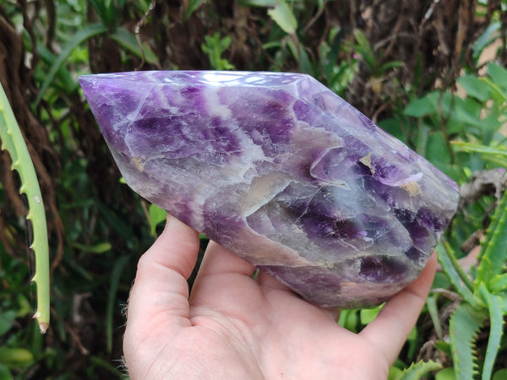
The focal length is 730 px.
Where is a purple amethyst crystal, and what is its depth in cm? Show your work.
Pixel: (278, 177)
Opposite edges: (80, 81), (433, 248)
Size in pixels = √((433 - 80)² + (248 - 81)²) = 391 px
True size ≈ 15.0 cm
Depth = focal length · true size / size in pixels = 730 · 15.0 / 391 = 28.0 cm
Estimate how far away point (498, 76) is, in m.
0.34
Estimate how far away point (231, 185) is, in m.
0.28
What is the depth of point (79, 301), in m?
0.41
